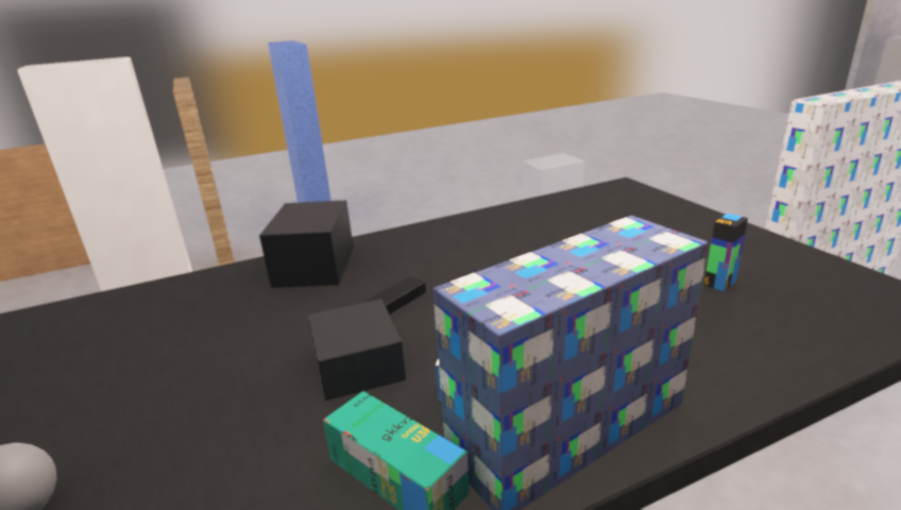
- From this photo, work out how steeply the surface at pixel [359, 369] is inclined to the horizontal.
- Approx. 90°.
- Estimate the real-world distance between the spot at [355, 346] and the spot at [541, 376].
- Approx. 0.21 meters.
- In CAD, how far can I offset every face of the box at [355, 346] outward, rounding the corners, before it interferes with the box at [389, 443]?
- Approx. 0.05 meters.
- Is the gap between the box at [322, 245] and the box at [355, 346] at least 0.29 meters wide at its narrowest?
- Nope.
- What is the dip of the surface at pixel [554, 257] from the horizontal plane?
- Approx. 0°.
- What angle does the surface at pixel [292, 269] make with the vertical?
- Approx. 0°.
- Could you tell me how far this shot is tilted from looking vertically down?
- Approx. 64°.
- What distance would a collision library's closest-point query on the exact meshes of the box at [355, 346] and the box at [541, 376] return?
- Approx. 0.10 meters.
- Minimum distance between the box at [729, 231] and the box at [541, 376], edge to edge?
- Approx. 0.20 meters.
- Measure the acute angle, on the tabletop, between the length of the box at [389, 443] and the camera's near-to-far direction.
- Approx. 48°.
